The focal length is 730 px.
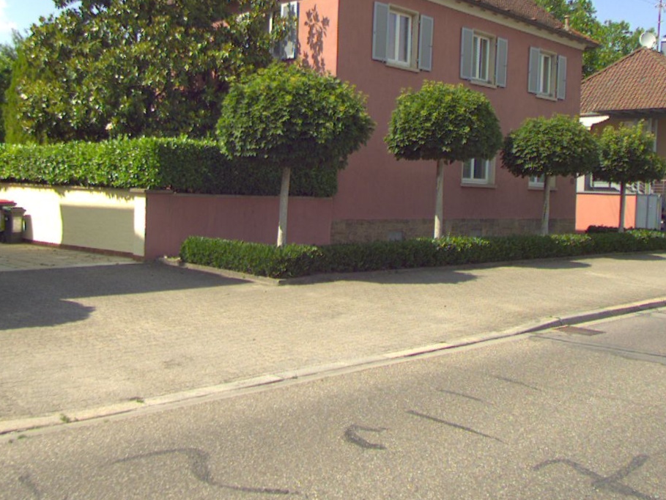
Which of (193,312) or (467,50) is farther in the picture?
(467,50)

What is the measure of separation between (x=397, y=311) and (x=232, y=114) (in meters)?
4.49

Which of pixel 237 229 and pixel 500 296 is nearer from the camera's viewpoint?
pixel 500 296

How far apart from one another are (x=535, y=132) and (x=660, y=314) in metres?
8.99

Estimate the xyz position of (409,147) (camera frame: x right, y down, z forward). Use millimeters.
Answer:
(1644, -2150, 16102)

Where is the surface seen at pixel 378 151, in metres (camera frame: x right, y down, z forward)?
(1.11, -2.39, 18.51)

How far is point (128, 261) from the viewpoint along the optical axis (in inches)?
541

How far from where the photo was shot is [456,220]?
21181mm

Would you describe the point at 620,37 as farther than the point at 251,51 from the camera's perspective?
Yes

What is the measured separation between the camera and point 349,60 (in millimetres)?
17512

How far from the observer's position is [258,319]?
28.5 feet

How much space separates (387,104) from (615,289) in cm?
790

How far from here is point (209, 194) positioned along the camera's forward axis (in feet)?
48.0

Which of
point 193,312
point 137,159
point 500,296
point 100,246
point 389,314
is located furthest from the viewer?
point 100,246

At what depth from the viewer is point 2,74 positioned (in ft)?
91.1

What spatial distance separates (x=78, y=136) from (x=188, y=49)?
4.68 meters

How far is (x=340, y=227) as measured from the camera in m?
17.6

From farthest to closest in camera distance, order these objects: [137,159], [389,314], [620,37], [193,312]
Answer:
[620,37], [137,159], [389,314], [193,312]

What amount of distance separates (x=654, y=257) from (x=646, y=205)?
12.2m

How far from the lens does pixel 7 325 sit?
7.37 m

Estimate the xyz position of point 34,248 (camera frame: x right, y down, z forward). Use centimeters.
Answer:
(-696, 0, 1634)

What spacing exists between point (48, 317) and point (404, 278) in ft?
22.2

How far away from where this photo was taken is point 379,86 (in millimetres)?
18342
